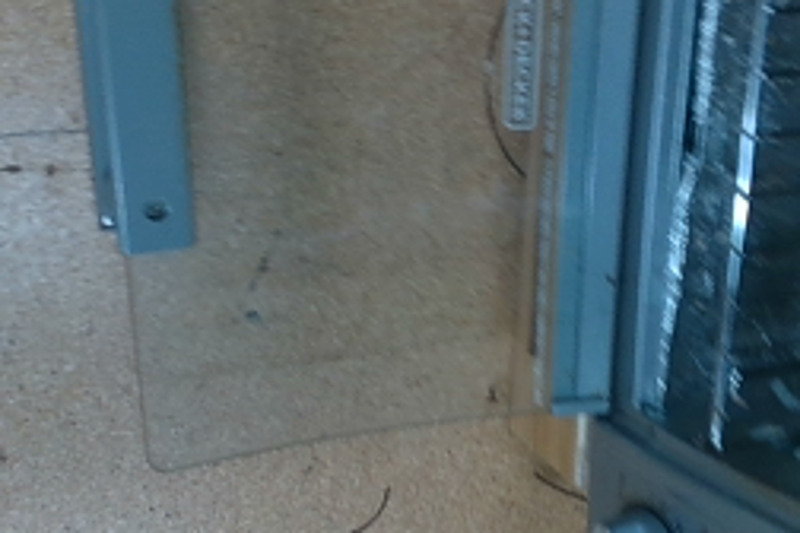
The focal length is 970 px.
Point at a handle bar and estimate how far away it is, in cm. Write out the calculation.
Pixel: (131, 80)
Edges: (83, 97), (181, 88)
Size in pixels = √((181 − 83)² + (97 − 88)²) = 98 px
Physical size ≈ 3.1 cm
Depth = focal length × physical size ÷ size in pixels = 970 × 3.1 ÷ 98 = 30.7 cm
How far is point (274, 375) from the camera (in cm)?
40.5
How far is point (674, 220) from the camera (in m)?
0.344
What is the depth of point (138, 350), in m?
0.382
